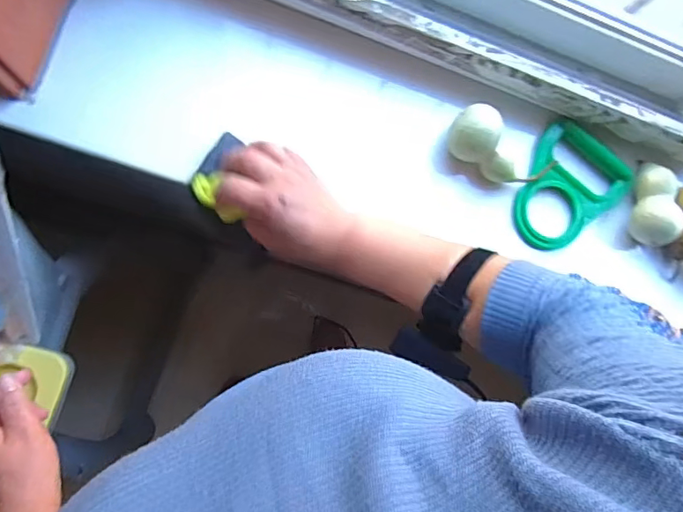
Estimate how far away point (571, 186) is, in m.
0.579
